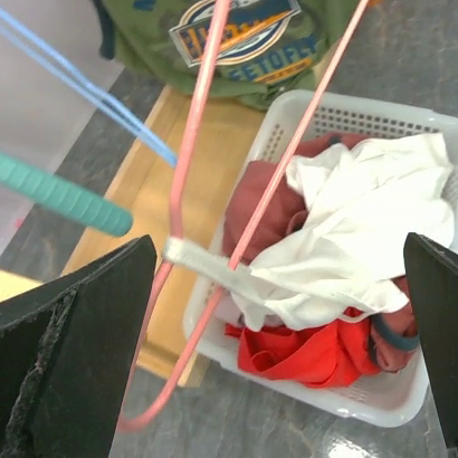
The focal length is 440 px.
### Which way, left or right, should the white cloth at column 372, row 194 be pushed, as seen from the camera, to bring it to the middle of the picture?
left

### Is it true that the white cloth at column 372, row 194 is anywhere but the left half of the image?
yes

